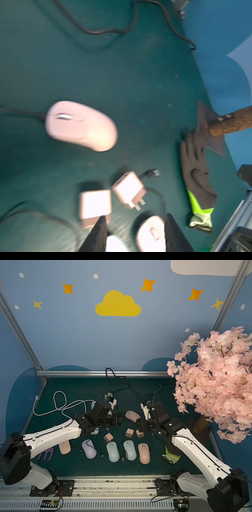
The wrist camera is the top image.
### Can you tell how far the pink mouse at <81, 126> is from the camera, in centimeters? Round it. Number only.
21

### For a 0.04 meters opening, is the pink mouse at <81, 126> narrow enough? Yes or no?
No

